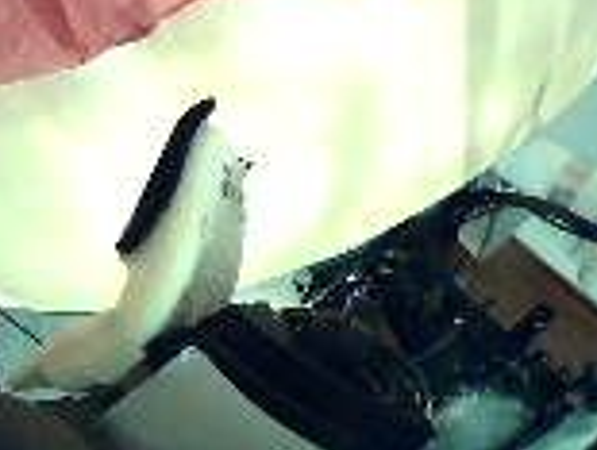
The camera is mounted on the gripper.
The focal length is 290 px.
Looking from the camera, how much further away is the point at (521, 236) than the point at (344, 40)?
(A) 89.5 centimeters (B) 59.9 centimeters (C) 133.9 centimeters

C

which of the point at (390, 144) and the point at (267, 55) does the camera see from farther away
(A) the point at (390, 144) (B) the point at (267, 55)

A

Depth comparison between the point at (363, 236) and the point at (290, 217): which is farther?
(A) the point at (363, 236) (B) the point at (290, 217)

A

What's the distance from my viewpoint to the point at (560, 48)?
(A) 17.3 centimeters (B) 28.2 centimeters (C) 10.6 centimeters (D) 46.1 centimeters

B

How far are the point at (344, 40) and the point at (363, 236) from each other?
(A) 7.5 centimeters (B) 23.7 centimeters (C) 13.3 centimeters

B

